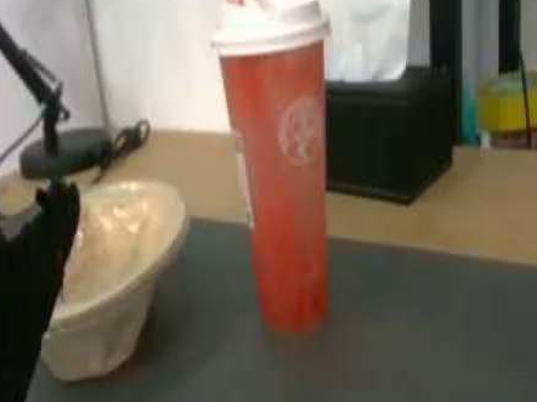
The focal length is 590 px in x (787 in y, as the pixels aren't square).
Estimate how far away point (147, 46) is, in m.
1.058
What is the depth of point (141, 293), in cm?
43.2
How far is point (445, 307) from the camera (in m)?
0.474
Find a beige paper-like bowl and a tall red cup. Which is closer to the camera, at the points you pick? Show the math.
Beige paper-like bowl: pixel (135, 221), depth ≈ 56.5 cm
Tall red cup: pixel (269, 49), depth ≈ 39.6 cm
Compare the depths: 39.6 < 56.5
Answer: tall red cup
